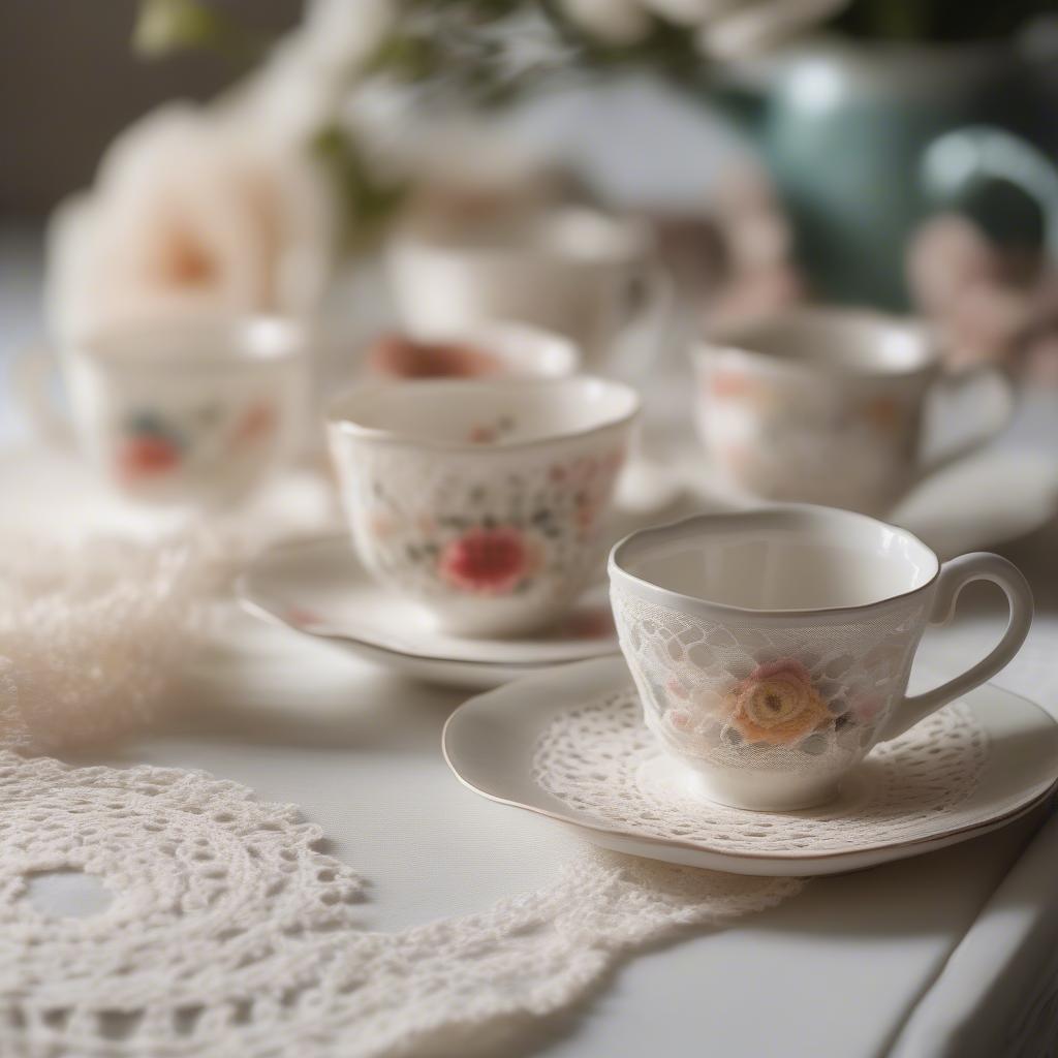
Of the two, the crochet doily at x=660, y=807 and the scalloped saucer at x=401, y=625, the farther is the scalloped saucer.
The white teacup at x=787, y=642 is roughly 9.9 cm across.
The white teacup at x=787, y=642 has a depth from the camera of 54.0 cm.
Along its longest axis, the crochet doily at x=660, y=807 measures 10.9 cm.
